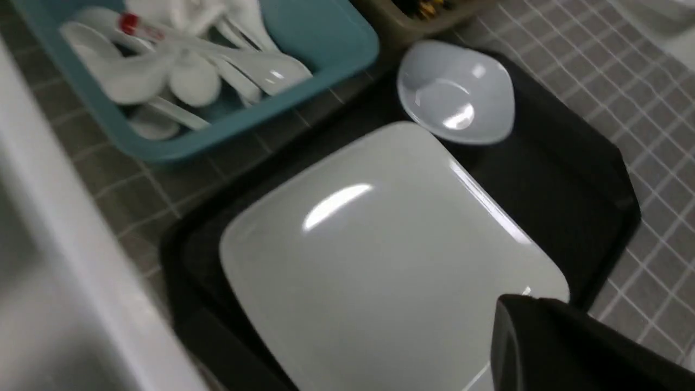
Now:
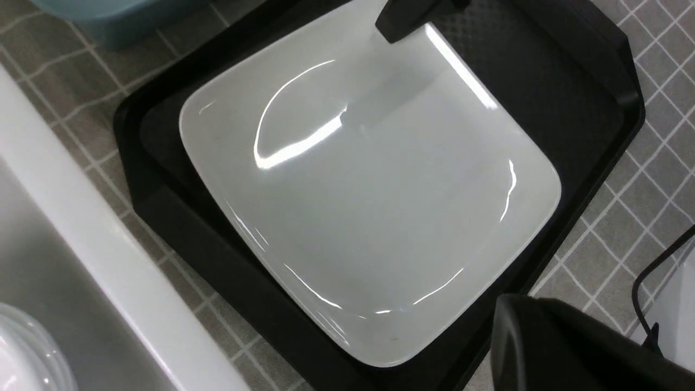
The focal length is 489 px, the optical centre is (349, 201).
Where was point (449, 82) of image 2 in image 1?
[463, 193]
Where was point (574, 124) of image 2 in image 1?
[579, 228]
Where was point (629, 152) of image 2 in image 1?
[629, 250]
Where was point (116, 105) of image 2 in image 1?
[166, 225]
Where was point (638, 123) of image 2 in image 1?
[634, 224]
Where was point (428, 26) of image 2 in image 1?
[441, 144]
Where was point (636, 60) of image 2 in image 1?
[631, 168]
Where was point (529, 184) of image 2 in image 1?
[542, 287]
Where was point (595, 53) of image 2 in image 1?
[593, 163]
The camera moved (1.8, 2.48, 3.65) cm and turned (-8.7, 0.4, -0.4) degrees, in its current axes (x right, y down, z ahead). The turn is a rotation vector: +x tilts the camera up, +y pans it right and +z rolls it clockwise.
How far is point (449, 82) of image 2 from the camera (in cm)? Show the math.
Match in image 1: (463, 193)
Lens distortion: small
Corrected for the turn = (463, 193) rotated by (8.7, -0.4, 0.4) degrees = (461, 119)
Parallax in y = 119 − 82 = 37 px
Pixels from centre = 119 − 201 = -82 px
Depth = (focal length × move down − pixels from centre × move ahead) ÷ parallax = (489 × 2.48 − (-82) × 3.65) ÷ 37 = (1212.72 − (-299.3)) ÷ 37 = 1512.02 ÷ 37 = 40.9 cm
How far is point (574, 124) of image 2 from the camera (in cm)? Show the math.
Match in image 1: (579, 228)
Lens distortion: small
Corrected for the turn = (579, 228) rotated by (8.7, -0.4, 0.4) degrees = (576, 155)
Parallax in y = 155 − 124 = 31 px
Pixels from centre = 155 − 201 = -46 px
Depth = (focal length × move down − pixels from centre × move ahead) ÷ parallax = (489 × 2.48 − (-46) × 3.65) ÷ 31 = (1212.72 − (-167.9)) ÷ 31 = 1380.62 ÷ 31 = 44.5 cm
